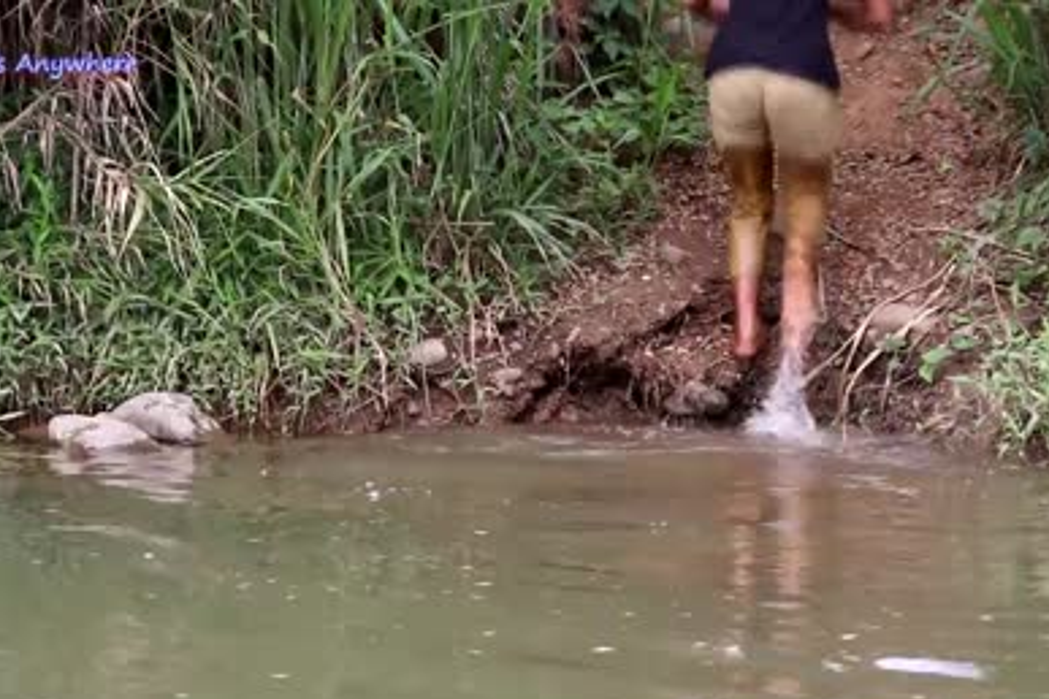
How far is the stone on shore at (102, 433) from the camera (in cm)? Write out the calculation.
Opposite edges: (47, 436), (151, 436)
True size ≈ 28.1 cm
Apparent size = 151 - 47 = 104 px
Focal length ≈ 3790 px
Distance = focal length × true size / apparent size = 3790 × 28.1 / 104 = 1024.0 cm
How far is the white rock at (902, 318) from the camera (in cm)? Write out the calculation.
Opposite edges: (869, 321), (935, 320)
True size ≈ 19.5 cm
Apparent size = √((935 - 869)² + (321 - 320)²) = 66 px
Distance = focal length × true size / apparent size = 3790 × 19.5 / 66 = 1119.8 cm
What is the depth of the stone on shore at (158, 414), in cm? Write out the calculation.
Opposite edges: (110, 412), (218, 425)
True size ≈ 30.3 cm
Apparent size = √((218 - 110)² + (425 - 412)²) = 109 px
Distance = focal length × true size / apparent size = 3790 × 30.3 / 109 = 1053.6 cm
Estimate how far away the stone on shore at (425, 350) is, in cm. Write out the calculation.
Opposite edges: (407, 359), (447, 348)
True size ≈ 12.3 cm
Apparent size = √((447 - 407)² + (359 - 348)²) = 41 px
Distance = focal length × true size / apparent size = 3790 × 12.3 / 41 = 1137.0 cm
